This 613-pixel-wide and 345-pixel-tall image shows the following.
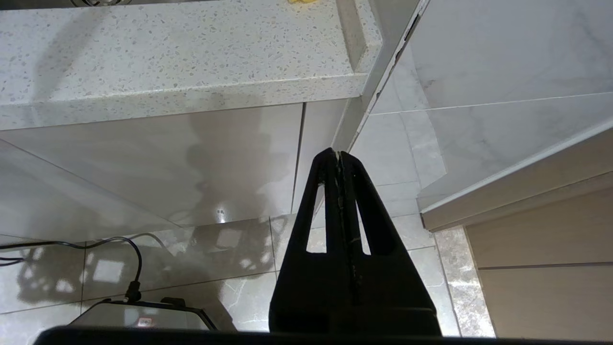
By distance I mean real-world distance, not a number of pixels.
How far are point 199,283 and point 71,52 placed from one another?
0.83 meters

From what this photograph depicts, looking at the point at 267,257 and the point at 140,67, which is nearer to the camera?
the point at 140,67

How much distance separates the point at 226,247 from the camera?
997 millimetres

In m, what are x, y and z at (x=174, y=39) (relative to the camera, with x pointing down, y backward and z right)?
(-0.124, -0.283, -0.124)

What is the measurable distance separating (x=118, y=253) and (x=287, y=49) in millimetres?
966

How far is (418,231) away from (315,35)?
3.090 ft

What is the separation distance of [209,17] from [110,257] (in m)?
0.95

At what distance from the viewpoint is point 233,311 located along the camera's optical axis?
3.124 ft

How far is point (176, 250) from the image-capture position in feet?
3.20

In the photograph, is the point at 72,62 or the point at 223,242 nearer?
the point at 72,62

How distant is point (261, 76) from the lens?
0.28m

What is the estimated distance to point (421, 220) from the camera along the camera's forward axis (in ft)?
3.57

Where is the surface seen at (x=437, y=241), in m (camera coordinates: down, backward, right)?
(0.239, -1.084, 0.454)

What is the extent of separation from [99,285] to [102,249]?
0.358 feet

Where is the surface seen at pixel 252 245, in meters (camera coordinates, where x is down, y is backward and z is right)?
(0.233, -1.001, -0.182)

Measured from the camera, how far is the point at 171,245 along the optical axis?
97.9 cm

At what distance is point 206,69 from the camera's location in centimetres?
27.6

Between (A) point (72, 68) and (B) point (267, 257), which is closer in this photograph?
(A) point (72, 68)

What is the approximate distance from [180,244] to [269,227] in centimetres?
28.7

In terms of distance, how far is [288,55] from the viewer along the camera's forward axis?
0.29 meters

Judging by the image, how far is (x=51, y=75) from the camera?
264 millimetres
